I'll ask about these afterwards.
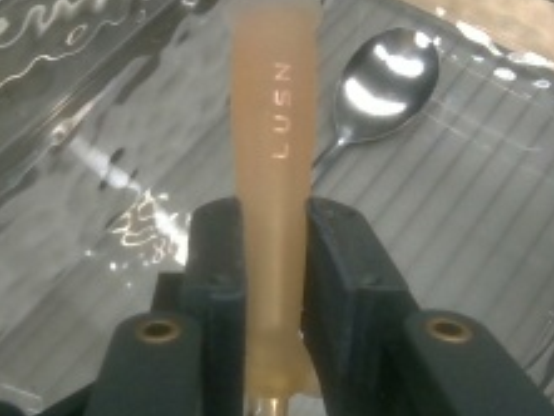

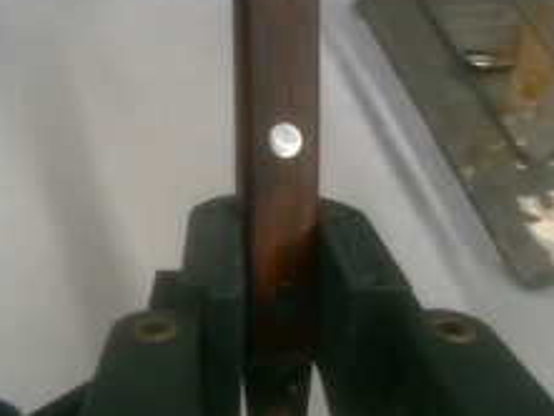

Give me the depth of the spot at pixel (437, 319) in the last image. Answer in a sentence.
The range from the camera to the spot at pixel (437, 319) in the last image is 73 millimetres.
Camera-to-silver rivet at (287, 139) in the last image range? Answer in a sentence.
The silver rivet at (287, 139) in the last image appears at a camera distance of 84 millimetres.
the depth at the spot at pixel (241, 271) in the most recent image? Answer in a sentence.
The range from the camera to the spot at pixel (241, 271) in the most recent image is 77 millimetres.
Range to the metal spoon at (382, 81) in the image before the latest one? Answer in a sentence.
The metal spoon at (382, 81) in the image before the latest one is at a depth of 219 millimetres.
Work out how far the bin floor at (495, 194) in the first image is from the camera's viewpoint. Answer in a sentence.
From the lens, the bin floor at (495, 194) in the first image is about 223 millimetres away.
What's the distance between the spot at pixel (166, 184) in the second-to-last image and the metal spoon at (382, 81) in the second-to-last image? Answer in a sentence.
From the spot at pixel (166, 184) in the second-to-last image to the metal spoon at (382, 81) in the second-to-last image it is 95 millimetres.
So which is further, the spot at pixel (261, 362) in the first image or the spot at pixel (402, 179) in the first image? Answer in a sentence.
Checking the spot at pixel (261, 362) in the first image against the spot at pixel (402, 179) in the first image, the farther from the camera turns out to be the spot at pixel (402, 179) in the first image.
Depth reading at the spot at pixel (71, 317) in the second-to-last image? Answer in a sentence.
The spot at pixel (71, 317) in the second-to-last image sits 196 millimetres from the camera.
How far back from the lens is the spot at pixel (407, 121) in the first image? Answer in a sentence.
The depth of the spot at pixel (407, 121) in the first image is 227 millimetres.
